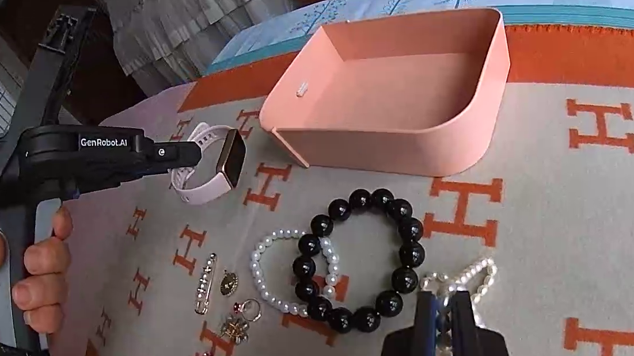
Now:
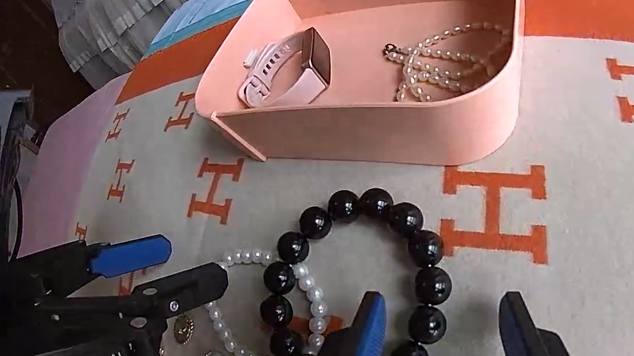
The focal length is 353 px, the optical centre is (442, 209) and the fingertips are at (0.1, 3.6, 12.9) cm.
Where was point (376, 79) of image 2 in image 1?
[388, 111]
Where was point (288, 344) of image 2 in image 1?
[308, 289]
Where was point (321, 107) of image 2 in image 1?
[348, 130]
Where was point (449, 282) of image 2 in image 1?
[423, 252]
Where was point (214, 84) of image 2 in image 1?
[274, 106]
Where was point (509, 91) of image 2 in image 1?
[480, 123]
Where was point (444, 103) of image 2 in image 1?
[428, 131]
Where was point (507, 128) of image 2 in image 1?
[479, 151]
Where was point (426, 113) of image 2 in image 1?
[419, 137]
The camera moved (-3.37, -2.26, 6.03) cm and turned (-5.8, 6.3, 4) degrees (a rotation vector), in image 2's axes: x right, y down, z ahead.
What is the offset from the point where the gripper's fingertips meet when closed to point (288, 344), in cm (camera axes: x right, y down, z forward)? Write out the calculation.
Match in image 1: (308, 289)
Lens distortion: too large to triangulate
Depth ~ 13.1 cm
Right of the camera ~ -6.5 cm
Down from the camera ~ 5.7 cm
From the fingertips = (right, down, depth) - fingertips = (-6.5, 5.7, 13.1) - (0.1, 3.6, 12.9) = (-6.6, 2.1, 0.2) cm
Between the fingers? no
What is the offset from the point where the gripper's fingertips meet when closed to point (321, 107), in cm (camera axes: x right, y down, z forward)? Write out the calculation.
Match in image 1: (348, 130)
Lens distortion: too large to triangulate
Depth ~ 13.1 cm
Right of the camera ~ -4.8 cm
Down from the camera ~ -4.1 cm
From the fingertips = (right, down, depth) - fingertips = (-4.8, -4.1, 13.1) - (0.1, 3.6, 12.9) = (-4.9, -7.7, 0.2) cm
Between the fingers? no
